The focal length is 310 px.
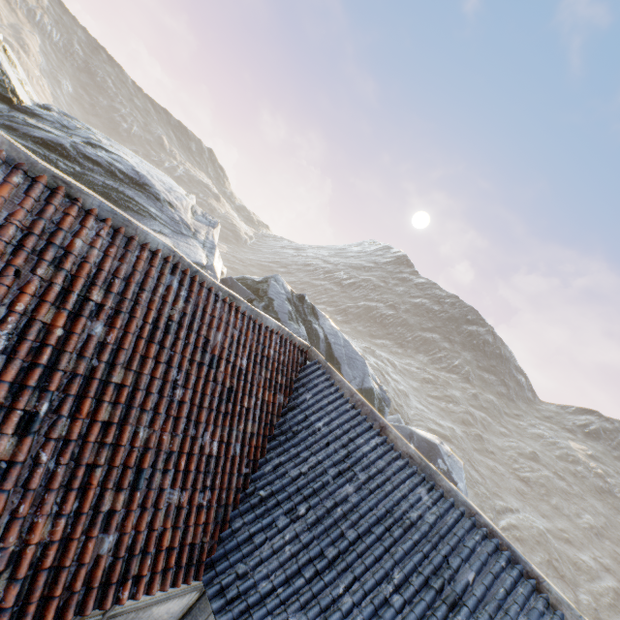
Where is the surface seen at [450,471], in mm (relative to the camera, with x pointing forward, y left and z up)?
(23234, -10564, -12089)

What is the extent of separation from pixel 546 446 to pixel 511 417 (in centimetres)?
929

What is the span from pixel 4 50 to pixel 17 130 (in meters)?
7.92

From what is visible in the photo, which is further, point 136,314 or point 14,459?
point 136,314

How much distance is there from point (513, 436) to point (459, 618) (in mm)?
78045

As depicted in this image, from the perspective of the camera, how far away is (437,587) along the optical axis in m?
4.30

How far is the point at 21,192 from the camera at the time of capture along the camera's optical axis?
3355mm

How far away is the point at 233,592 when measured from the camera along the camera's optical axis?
419 cm

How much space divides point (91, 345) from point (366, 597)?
16.0 ft

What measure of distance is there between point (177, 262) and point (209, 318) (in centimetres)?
107

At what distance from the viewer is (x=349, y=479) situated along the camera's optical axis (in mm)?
5508

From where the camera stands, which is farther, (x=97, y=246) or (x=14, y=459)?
(x=97, y=246)

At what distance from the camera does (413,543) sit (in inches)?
186

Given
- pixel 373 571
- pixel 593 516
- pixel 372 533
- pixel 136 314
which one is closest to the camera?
pixel 136 314

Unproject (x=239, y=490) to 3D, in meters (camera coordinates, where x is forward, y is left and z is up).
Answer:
(5.17, 1.17, -3.01)

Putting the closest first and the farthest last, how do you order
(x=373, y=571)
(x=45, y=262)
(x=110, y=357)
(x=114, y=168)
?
(x=45, y=262) → (x=110, y=357) → (x=373, y=571) → (x=114, y=168)

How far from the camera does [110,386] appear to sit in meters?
3.70

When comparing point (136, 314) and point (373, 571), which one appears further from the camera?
point (373, 571)

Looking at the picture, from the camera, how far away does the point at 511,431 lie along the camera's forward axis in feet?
223

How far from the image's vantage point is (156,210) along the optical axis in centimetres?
1875

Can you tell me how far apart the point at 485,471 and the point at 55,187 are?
190 ft

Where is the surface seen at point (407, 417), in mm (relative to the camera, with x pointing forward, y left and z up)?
(43875, -13779, -15151)

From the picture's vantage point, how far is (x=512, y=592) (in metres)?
4.32
